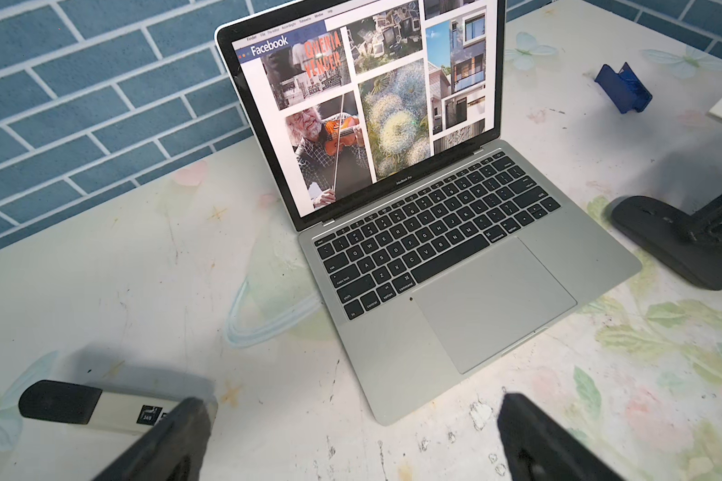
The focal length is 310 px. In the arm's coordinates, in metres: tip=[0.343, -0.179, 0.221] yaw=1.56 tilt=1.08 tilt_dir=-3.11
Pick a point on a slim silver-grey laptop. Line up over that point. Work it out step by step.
Slim silver-grey laptop: at (453, 254)
Where the gripper would land: (373, 436)
Gap right in the image ≈ 0.094 m
Gap up in the image ≈ 0.158 m
Image right, in the arm's axes = (cos(yaw), sin(yaw)) = (cos(1.56), sin(1.56)) = (0.011, 1.000)
Image up, in the arm's axes = (-sin(yaw), cos(yaw)) = (-1.000, 0.011)
Move = gap right × image right + gap up × image up = 0.094 × (0.011, 1.000) + 0.158 × (-1.000, 0.011) = (-0.157, 0.096) m
New position = tip + move = (0.343, -0.179) + (-0.157, 0.096) = (0.186, -0.083) m
Length of the move = √((-0.157)² + 0.096²) = 0.184 m
Lined up before moving (within 0.02 m)? 0.184 ≥ 0.02, so no
